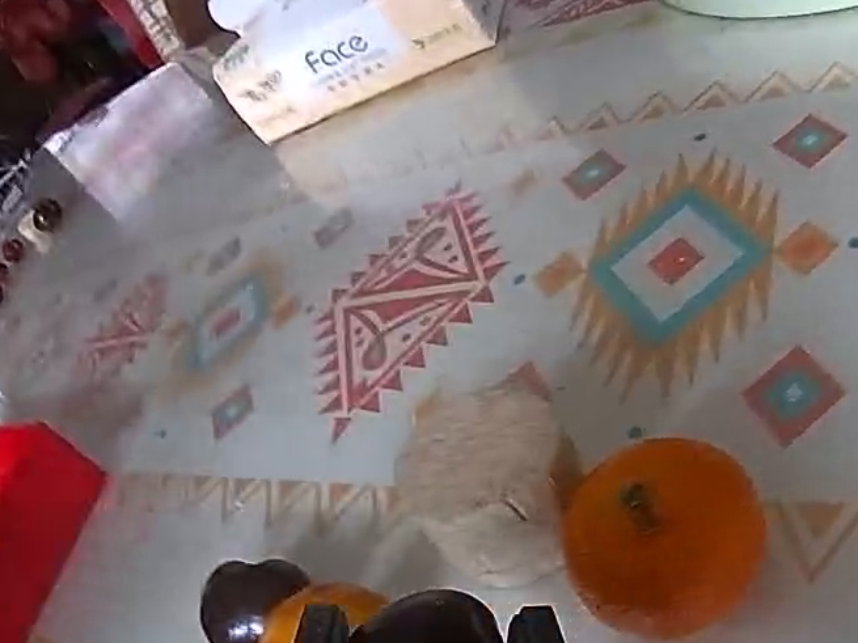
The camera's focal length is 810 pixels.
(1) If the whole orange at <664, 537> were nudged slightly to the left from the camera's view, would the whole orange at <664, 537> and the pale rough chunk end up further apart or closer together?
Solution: Closer together.
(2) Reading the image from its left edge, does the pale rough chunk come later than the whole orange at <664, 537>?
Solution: No.
